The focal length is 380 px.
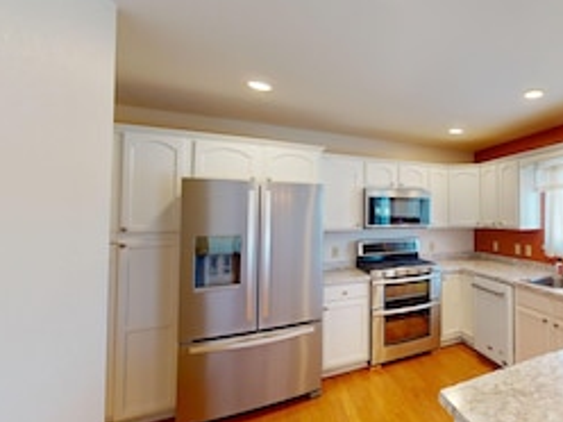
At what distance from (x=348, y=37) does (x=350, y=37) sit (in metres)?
0.01

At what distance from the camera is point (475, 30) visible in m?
1.55

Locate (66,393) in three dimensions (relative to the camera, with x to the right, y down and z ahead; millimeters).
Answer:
(-580, 606, 1724)

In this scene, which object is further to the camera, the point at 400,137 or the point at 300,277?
the point at 400,137

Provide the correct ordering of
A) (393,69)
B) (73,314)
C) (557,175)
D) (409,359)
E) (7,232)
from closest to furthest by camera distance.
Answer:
(7,232), (73,314), (393,69), (557,175), (409,359)

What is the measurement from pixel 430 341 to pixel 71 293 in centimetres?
273

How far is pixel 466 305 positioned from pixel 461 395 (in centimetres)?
271

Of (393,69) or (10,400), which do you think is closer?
(10,400)

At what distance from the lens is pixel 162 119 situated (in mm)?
3780

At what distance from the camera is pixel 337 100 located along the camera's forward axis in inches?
114

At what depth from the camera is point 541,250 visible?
111 inches

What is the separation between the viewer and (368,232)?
12.8 ft

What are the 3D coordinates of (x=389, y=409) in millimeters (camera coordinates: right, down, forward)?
(802, 1418, 2639)

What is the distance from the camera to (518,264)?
3.13 metres

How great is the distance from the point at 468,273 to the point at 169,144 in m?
2.61

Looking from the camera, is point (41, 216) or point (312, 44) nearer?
point (41, 216)

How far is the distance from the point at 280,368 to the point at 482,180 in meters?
2.48

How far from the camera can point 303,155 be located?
3261 mm

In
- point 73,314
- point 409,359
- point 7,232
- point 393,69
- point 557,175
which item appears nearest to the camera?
point 7,232

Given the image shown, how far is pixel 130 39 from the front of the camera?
2407mm

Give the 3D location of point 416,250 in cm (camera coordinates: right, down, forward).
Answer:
(148, 43, 386)

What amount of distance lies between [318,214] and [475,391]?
2147 millimetres

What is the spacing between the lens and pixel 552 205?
2.64 m
